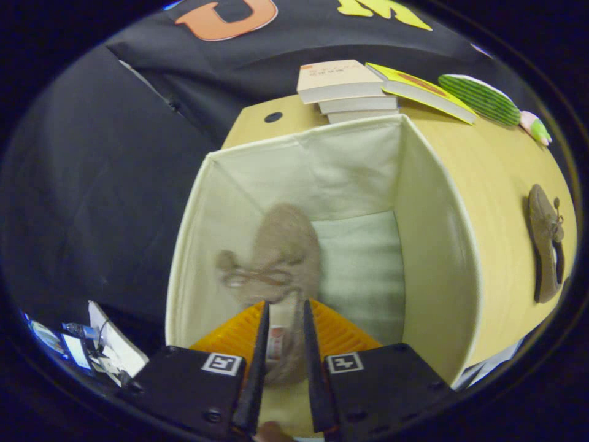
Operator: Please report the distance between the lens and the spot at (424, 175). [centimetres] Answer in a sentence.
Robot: Seen from the camera, the spot at (424, 175) lies at a depth of 13.2 cm.
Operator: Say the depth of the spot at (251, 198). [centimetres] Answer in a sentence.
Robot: From the lens, the spot at (251, 198) is about 24.9 cm away.
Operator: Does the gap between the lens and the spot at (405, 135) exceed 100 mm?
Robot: Yes
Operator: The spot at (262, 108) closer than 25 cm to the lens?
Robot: No
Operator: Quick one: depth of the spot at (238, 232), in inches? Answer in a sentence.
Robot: From the lens, the spot at (238, 232) is about 8.5 in away.
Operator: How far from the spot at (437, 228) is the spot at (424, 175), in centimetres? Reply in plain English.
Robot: Straight-line distance, the spot at (424, 175) to the spot at (437, 228): 4.8 cm.
